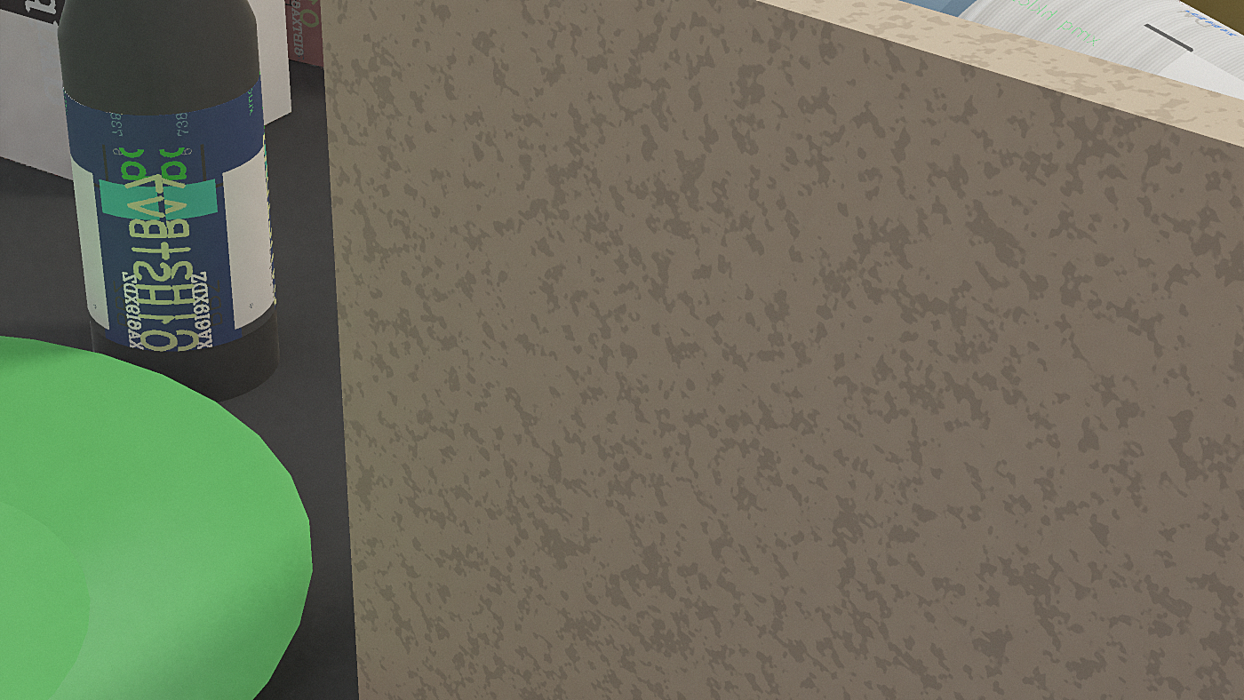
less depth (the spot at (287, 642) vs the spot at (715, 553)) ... the spot at (715, 553)
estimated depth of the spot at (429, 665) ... 41.4 centimeters
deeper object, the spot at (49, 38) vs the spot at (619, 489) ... the spot at (49, 38)
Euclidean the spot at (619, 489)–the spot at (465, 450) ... 3.4 centimeters
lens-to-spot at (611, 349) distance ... 35.2 centimeters
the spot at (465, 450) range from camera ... 38.5 centimeters
